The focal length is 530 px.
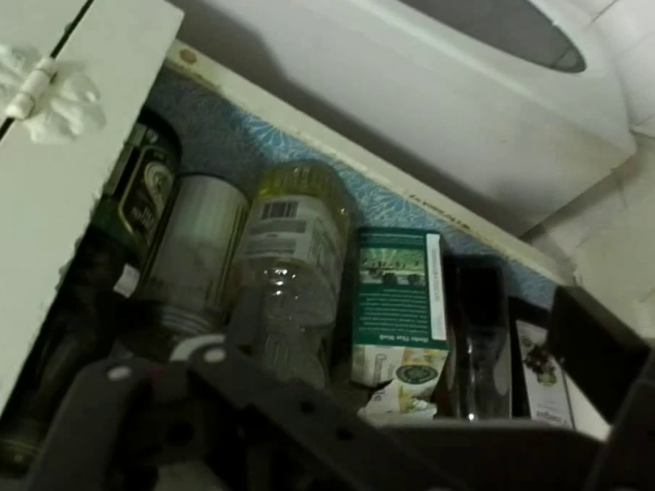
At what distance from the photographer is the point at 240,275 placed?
0.347 meters

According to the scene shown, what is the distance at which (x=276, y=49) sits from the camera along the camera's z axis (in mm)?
431

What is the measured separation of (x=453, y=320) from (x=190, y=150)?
0.803 ft

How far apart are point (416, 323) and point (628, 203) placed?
0.281 meters

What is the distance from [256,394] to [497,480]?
4.2 centimetres

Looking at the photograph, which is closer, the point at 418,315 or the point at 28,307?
the point at 28,307

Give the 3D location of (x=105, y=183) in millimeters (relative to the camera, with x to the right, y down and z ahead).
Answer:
(-104, -29, 242)

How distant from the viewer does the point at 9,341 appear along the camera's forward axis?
0.618 ft

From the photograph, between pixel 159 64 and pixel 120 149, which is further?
pixel 159 64

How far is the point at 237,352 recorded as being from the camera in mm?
116

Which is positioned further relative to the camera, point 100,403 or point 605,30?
point 605,30

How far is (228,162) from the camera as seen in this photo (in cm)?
40.4

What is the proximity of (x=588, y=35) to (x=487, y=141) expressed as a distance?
219 mm

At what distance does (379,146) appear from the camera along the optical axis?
508 mm

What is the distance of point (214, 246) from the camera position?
39.2 centimetres

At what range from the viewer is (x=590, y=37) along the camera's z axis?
1.961 ft

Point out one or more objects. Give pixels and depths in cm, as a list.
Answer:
- green-and-white paper carton (395,294): 40.9 cm

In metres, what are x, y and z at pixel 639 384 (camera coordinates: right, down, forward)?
(0.057, 0.026, 0.100)
